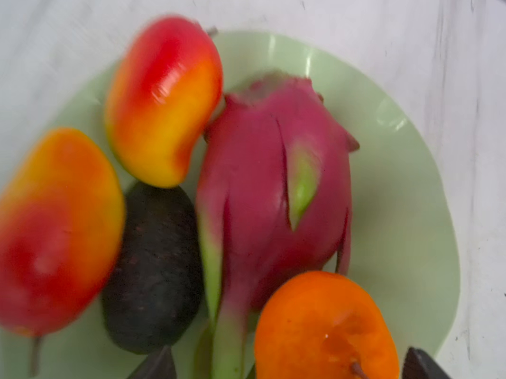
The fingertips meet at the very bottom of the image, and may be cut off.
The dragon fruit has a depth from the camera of 14 cm.
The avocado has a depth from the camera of 15 cm.
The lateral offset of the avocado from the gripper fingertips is 7 cm to the left.
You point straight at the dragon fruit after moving 1 cm to the left and 2 cm up.
